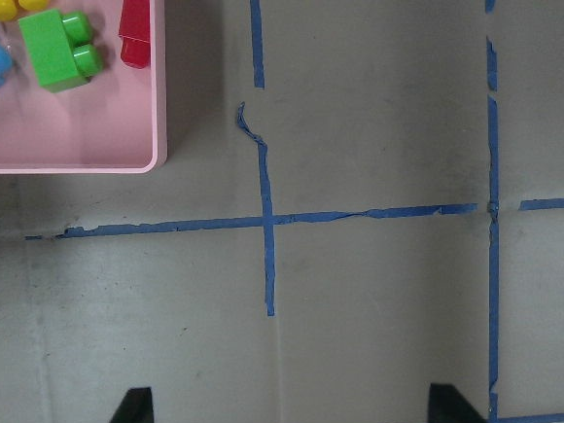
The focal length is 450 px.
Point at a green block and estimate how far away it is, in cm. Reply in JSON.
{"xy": [63, 58], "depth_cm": 41.5}
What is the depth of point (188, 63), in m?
0.451
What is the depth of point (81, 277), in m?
0.471
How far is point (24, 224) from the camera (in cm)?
46.4
